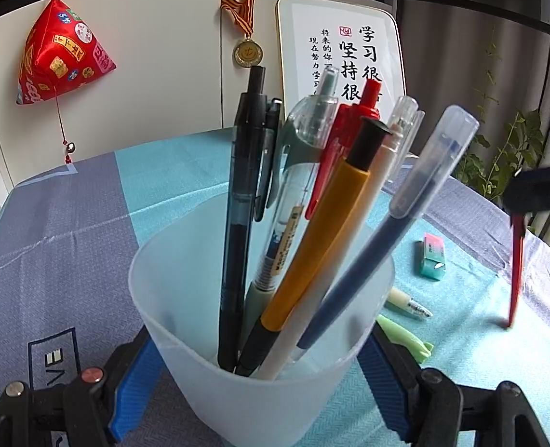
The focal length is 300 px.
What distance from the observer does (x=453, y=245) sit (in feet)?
0.800

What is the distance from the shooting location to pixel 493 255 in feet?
0.763

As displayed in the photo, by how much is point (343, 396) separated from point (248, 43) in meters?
0.664

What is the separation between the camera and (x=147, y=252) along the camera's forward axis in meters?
0.086

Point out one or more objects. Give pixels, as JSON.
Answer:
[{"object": "frosted plastic cup", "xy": [248, 414]}]

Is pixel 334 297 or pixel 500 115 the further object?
pixel 500 115

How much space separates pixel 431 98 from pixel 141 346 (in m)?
0.949

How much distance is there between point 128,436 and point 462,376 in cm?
19.1

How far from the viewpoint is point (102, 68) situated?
0.432 m

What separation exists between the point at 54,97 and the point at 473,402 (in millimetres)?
688

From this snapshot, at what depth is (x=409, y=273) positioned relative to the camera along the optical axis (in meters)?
0.214

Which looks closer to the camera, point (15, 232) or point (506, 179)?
point (15, 232)

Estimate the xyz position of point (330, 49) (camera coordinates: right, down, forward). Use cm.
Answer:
(7.9, -24.4, 35.9)

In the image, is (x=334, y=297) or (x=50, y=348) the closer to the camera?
(x=334, y=297)

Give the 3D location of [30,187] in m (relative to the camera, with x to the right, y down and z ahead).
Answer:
(-0.332, -0.055, 0.300)

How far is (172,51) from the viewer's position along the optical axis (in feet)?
1.672

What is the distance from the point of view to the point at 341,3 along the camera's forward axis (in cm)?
34.7

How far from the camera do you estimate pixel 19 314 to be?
148 millimetres
